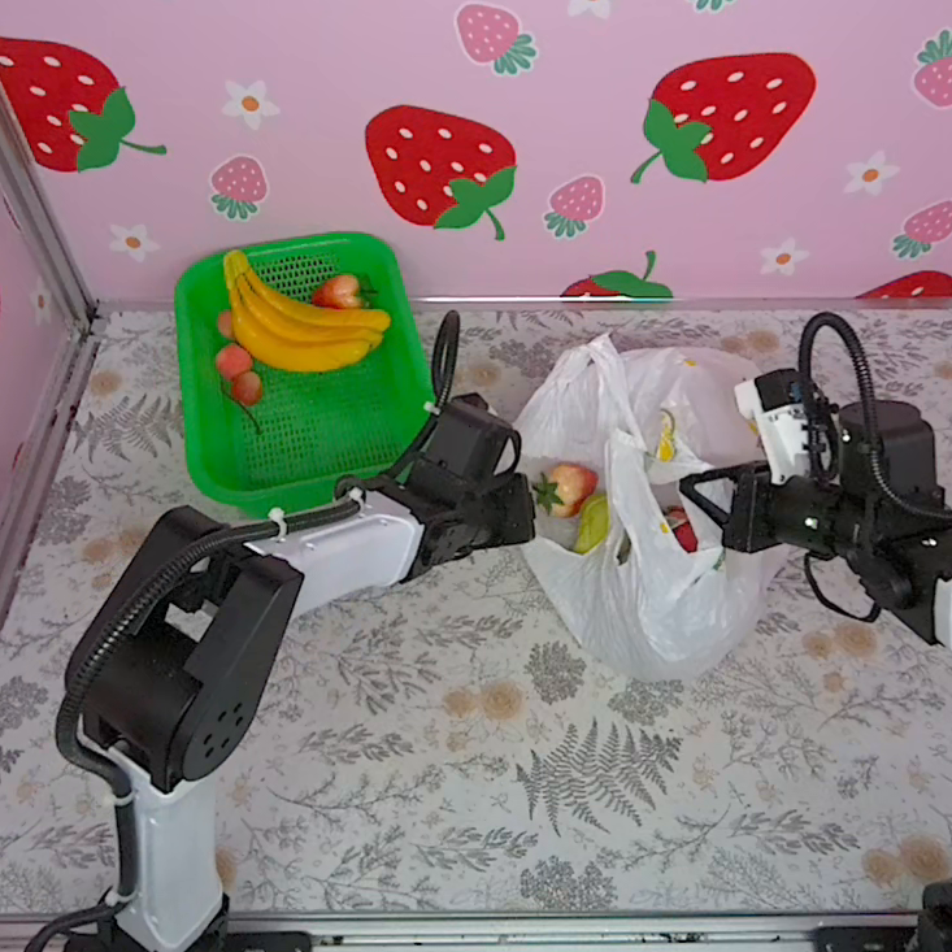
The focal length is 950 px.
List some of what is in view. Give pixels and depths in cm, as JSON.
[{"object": "red fake cherries", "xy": [240, 385], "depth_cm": 112.1}, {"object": "yellow fake banana bunch", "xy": [281, 329], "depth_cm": 116.7}, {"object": "green plastic basket", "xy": [300, 374], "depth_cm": 114.6}]
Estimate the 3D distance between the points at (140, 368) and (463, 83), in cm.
53.0
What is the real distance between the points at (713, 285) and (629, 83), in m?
0.339
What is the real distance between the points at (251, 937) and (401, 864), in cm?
13.3
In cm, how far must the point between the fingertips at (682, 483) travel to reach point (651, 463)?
4.3
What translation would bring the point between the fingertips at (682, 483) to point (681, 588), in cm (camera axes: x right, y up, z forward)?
-0.8, -8.9, -3.3
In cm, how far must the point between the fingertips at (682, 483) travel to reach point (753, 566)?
10.1
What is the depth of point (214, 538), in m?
0.561
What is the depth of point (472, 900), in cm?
79.8
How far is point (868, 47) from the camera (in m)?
1.020
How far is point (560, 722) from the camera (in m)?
0.897
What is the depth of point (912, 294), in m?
1.279
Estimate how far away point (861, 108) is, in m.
1.066
